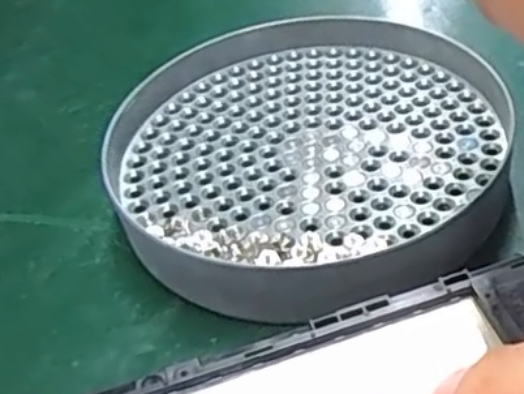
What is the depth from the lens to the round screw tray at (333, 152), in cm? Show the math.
Edges: (99, 165), (510, 165)
Physical size across the view ≈ 11.9 cm
Apparent size = 510 - 99 = 411 px
Focal length ≈ 770 px
Distance = focal length · physical size / apparent size = 770 · 11.9 / 411 = 22.3 cm
